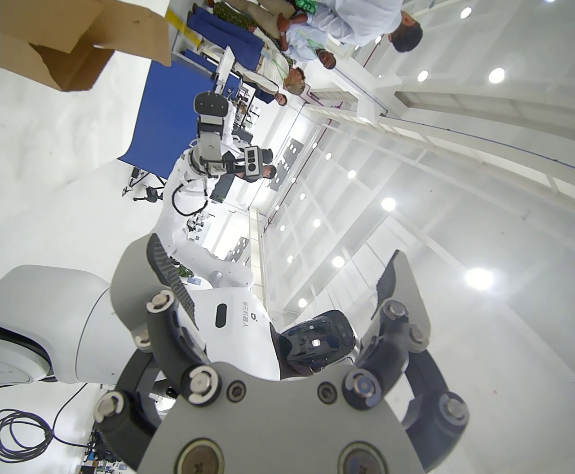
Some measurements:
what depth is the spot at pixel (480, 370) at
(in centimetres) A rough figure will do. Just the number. 307
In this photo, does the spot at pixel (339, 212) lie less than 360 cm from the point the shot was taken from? no
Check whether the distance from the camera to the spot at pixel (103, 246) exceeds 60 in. yes
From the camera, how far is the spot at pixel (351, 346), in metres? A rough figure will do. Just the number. 0.59
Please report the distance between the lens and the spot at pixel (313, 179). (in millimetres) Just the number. 7980
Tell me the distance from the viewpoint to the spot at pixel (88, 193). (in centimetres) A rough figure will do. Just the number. 186
